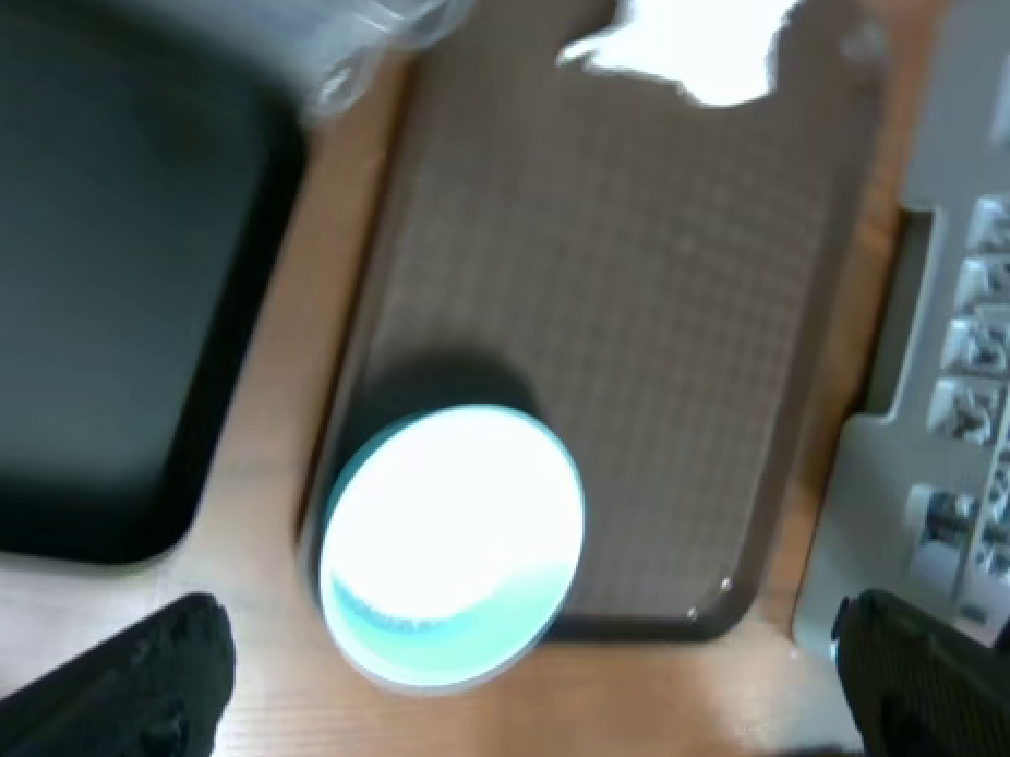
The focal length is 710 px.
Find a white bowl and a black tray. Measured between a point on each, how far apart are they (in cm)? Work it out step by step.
White bowl: at (454, 507), depth ≈ 33.3 cm
Black tray: at (68, 155), depth ≈ 25.0 cm
Difference in the image plane ≈ 19.0 cm
Depth difference = 33.3 - 25.0 = 8.3 cm
Total distance = sqrt(difference in the image plane^2 + depth difference^2) = sqrt(19.0^2 + 8.3^2) = 20.7 cm
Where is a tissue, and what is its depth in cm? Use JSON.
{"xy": [688, 38], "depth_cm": 36.8}
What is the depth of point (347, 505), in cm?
30.4
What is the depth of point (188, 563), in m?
0.29
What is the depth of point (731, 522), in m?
0.45
